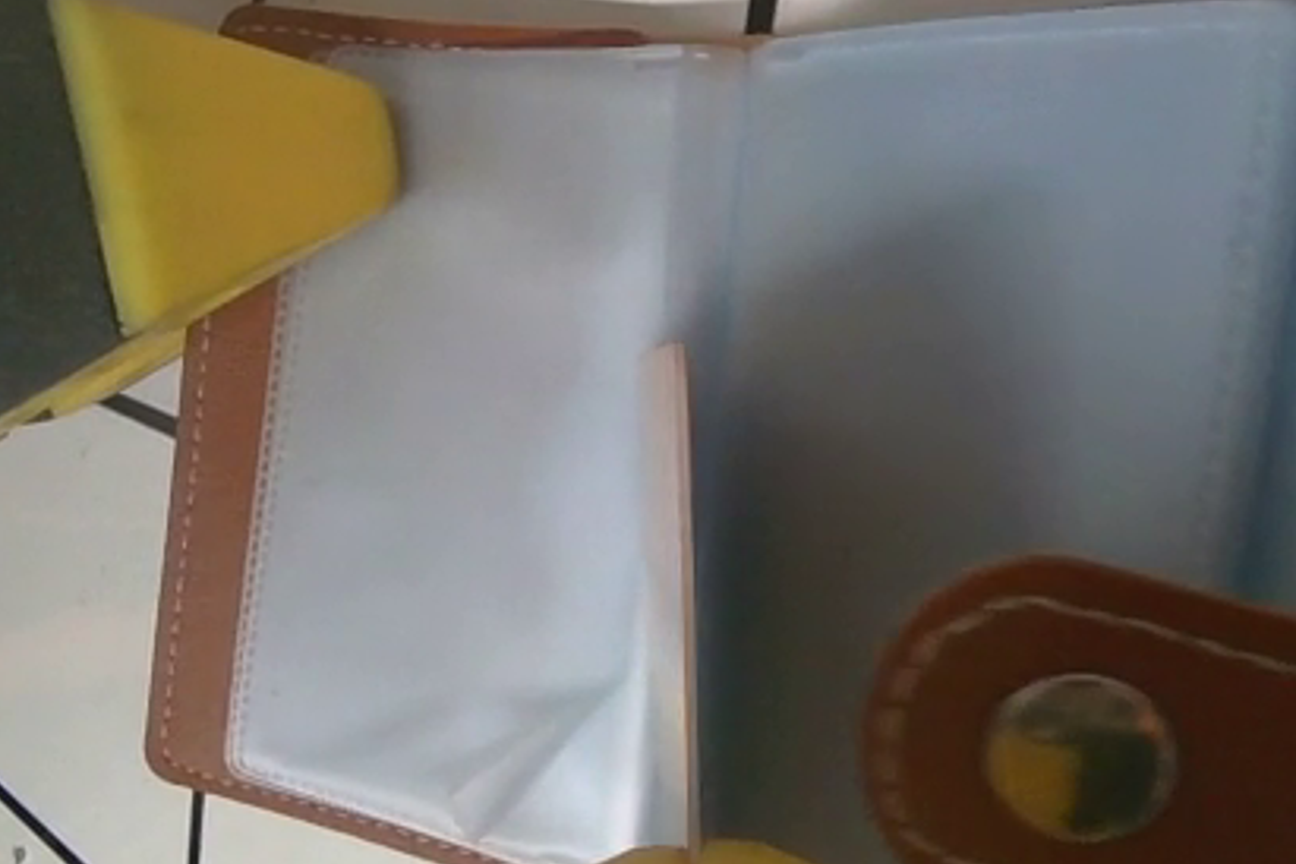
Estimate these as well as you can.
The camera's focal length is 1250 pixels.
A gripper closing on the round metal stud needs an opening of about 0.01 metres.
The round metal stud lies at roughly 0.07 metres from the camera.
